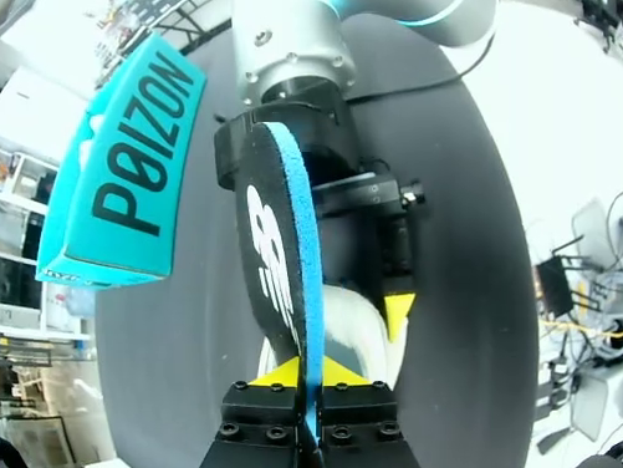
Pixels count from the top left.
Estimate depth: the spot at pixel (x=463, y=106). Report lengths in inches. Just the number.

8.9

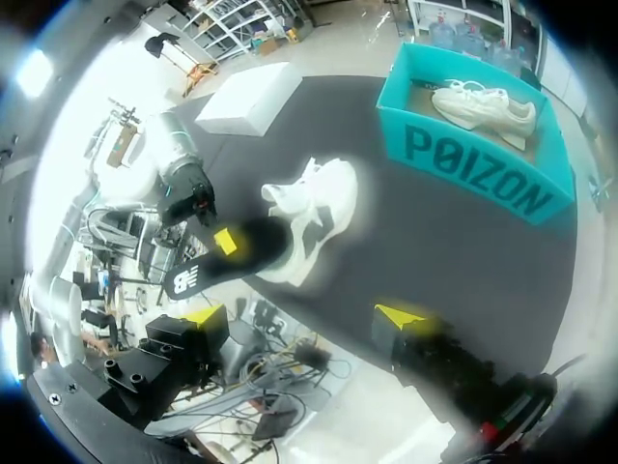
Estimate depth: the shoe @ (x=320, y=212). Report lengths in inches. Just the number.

14.6

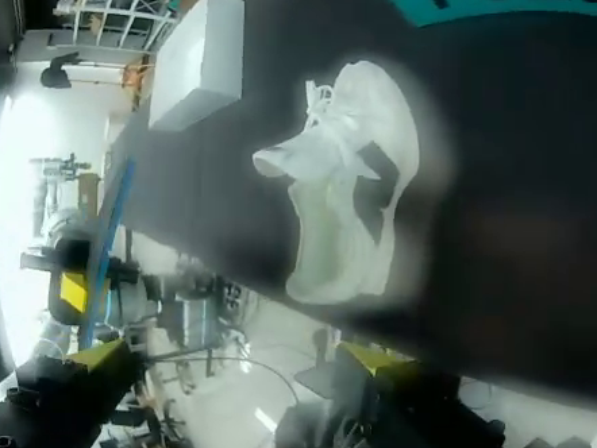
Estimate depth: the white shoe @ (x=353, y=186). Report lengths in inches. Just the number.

10.9

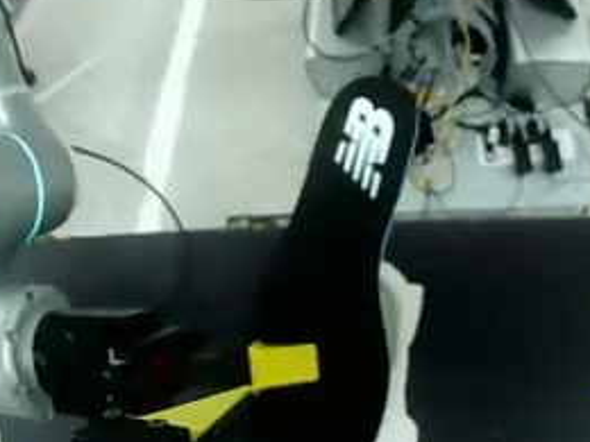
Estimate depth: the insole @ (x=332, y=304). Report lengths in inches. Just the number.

10.8

